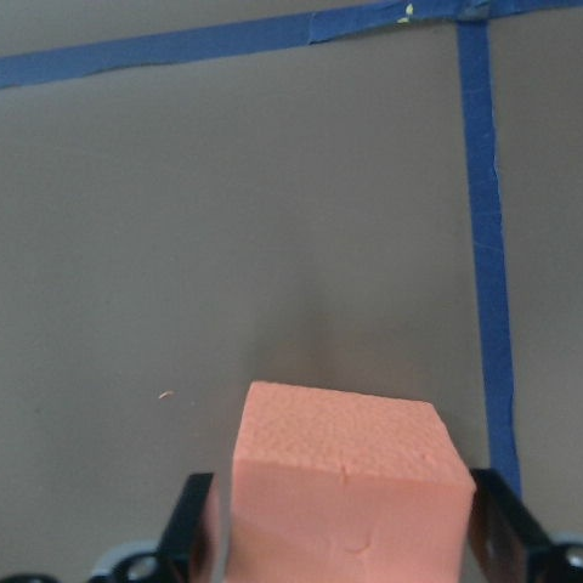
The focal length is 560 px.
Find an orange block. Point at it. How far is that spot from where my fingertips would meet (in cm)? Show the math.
Where the fingertips would meet: pixel (340, 496), depth ≈ 16.0 cm
Orange block: pixel (354, 485), depth ≈ 13.0 cm
Forward = object depth - fingertip depth = 13.0 - 16.0 = -3.0 cm
Right of the fingertips ≈ 0.1 cm
Down from the fingertips ≈ -1.4 cm
Distance = √(forward² + right² + down²) = √((-3.0)² + 0.1² + (-1.4)²) = 3.3 cm
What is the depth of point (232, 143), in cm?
18.0
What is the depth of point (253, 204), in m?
0.182
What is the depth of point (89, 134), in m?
0.181
